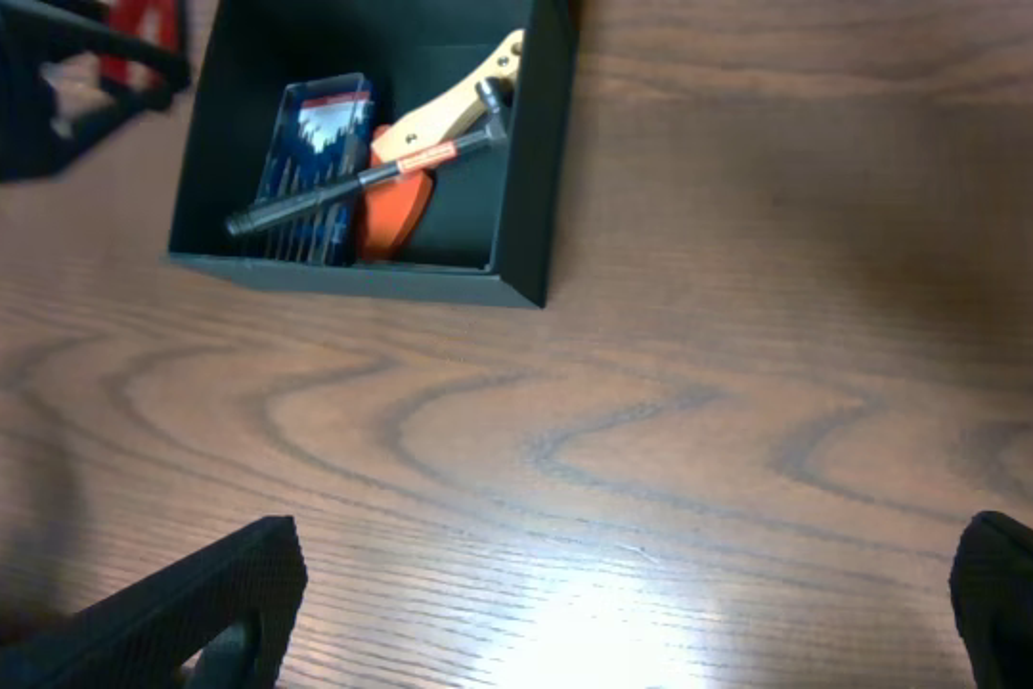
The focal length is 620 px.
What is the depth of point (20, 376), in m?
0.436
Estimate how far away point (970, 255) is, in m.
0.333
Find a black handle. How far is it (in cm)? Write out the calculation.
Position in the image: (285, 209)
Edge pixels: (229, 228), (360, 185)
Size in pixels = √((360 − 229)² + (228 − 185)²) = 138 px
True size ≈ 8.2 cm
Distance = focal length × true size ÷ size in pixels = 620 × 8.2 ÷ 138 = 36.8 cm
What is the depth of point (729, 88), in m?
0.376
